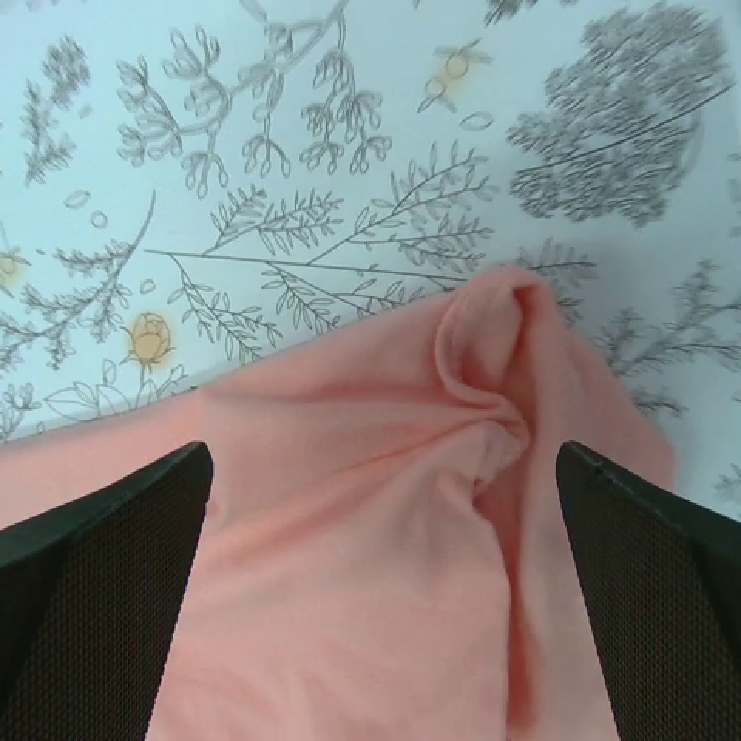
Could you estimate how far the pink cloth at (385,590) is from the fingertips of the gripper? 10.4 cm.
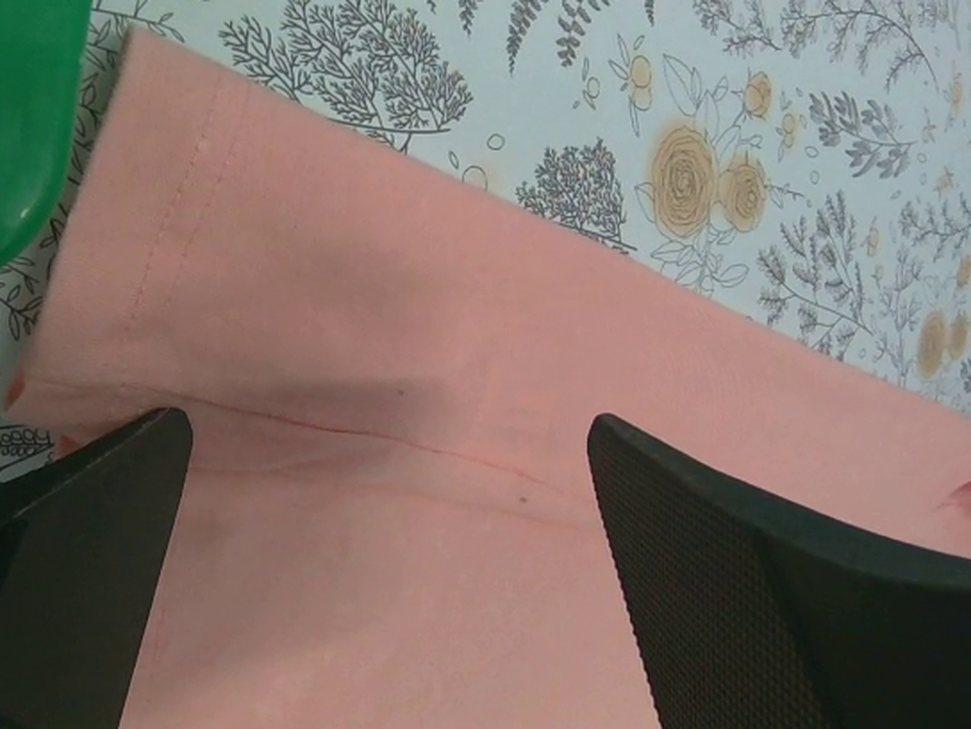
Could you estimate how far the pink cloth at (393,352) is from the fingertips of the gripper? 3.4 cm.
